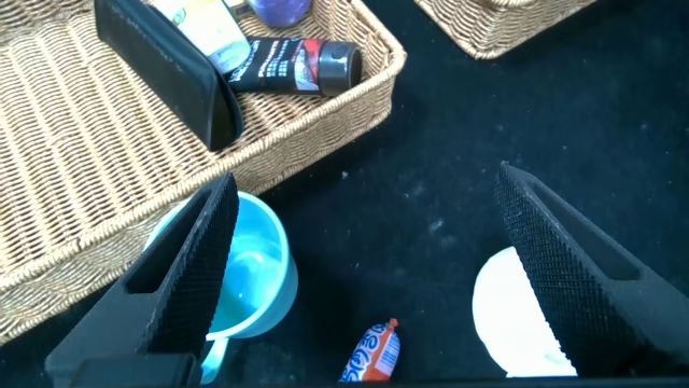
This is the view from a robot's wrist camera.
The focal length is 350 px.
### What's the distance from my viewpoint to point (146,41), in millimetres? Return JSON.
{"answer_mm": 277}

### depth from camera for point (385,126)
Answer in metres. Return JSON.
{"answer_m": 0.328}

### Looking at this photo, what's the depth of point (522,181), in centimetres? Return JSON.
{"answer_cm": 10.4}

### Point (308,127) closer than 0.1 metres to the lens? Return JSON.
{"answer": false}

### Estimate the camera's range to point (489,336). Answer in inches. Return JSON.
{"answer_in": 9.8}

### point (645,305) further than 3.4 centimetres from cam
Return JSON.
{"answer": true}

